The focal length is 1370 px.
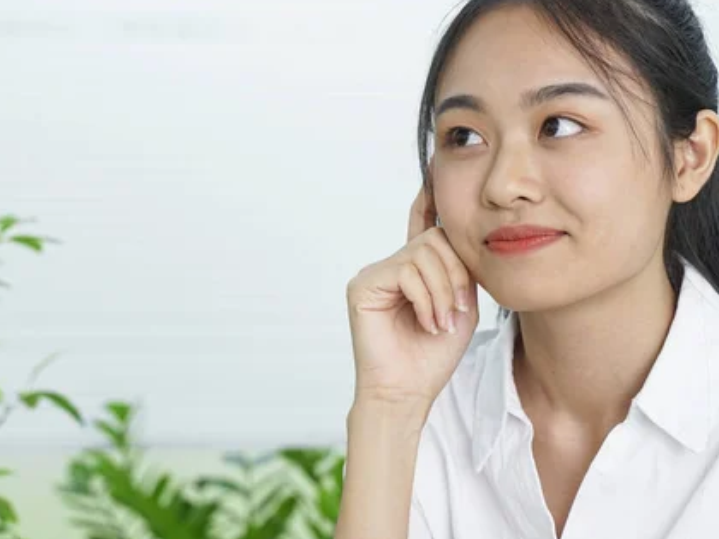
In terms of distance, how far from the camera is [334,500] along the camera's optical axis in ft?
9.49

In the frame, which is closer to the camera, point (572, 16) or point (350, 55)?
point (572, 16)

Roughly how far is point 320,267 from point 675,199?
1995 millimetres

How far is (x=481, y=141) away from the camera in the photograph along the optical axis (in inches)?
59.2

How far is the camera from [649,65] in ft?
4.94

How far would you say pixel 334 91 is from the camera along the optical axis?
345cm

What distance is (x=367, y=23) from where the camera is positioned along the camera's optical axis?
3435mm

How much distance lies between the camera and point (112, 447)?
11.4ft

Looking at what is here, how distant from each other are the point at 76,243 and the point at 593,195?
224 cm

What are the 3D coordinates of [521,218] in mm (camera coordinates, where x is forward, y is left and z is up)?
(1453, -171, 54)

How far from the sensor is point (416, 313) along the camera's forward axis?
64.4 inches

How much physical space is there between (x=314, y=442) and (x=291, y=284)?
0.41m

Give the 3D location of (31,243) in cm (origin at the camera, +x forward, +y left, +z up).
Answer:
(223, 54, 4)

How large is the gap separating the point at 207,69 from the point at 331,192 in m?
0.44

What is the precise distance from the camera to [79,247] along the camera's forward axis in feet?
11.3

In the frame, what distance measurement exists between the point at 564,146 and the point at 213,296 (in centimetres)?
212

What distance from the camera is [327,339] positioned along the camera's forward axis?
3506mm

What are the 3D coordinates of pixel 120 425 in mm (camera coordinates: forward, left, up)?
(3303, 579, -378)

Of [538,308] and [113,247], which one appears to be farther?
[113,247]

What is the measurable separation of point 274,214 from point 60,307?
60cm
